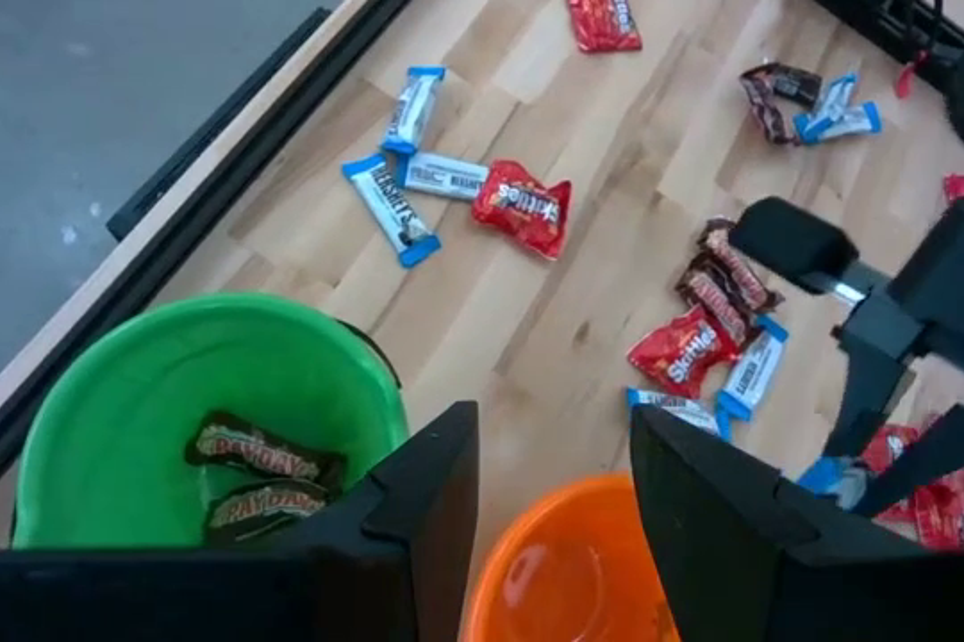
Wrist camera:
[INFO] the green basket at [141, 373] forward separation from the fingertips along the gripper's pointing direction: 6.7 inches
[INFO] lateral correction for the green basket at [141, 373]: Left
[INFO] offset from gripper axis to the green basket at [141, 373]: Left 7.7 inches; down 2.6 inches
